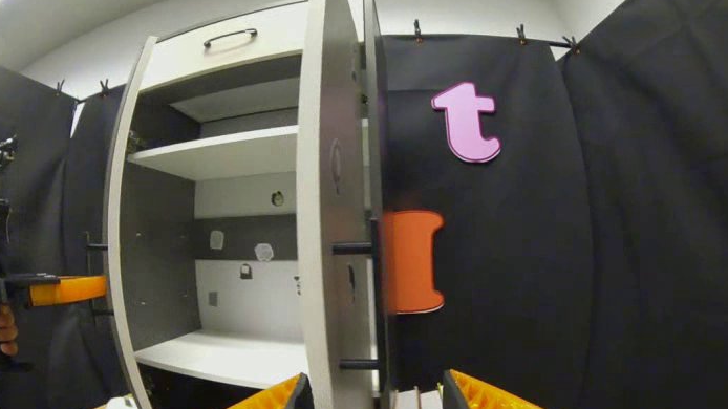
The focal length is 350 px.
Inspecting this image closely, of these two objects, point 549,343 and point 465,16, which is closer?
point 549,343

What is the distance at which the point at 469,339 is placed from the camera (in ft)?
2.764

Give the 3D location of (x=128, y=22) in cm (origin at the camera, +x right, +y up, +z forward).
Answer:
(-167.2, 149.5, 158.9)

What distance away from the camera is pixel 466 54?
990mm

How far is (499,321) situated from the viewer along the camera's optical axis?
0.841 metres

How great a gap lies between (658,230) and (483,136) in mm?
590

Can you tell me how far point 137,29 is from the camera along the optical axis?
1564 millimetres

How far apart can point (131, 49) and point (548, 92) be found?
227.0 centimetres

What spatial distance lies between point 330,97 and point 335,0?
13.6cm

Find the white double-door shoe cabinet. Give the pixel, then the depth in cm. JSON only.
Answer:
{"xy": [226, 45], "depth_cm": 54.8}

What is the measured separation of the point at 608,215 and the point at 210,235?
1.125 meters

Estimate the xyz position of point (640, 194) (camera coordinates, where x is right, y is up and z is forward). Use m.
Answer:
(0.740, 0.044, 0.678)

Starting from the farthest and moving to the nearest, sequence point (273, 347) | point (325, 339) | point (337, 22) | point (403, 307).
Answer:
point (403, 307) > point (273, 347) > point (337, 22) > point (325, 339)

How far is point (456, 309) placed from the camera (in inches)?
34.08

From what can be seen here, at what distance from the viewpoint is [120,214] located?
20.98 inches

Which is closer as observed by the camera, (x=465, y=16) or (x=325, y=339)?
(x=325, y=339)

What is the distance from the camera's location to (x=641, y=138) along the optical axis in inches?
25.94

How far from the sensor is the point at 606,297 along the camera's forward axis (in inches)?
30.36
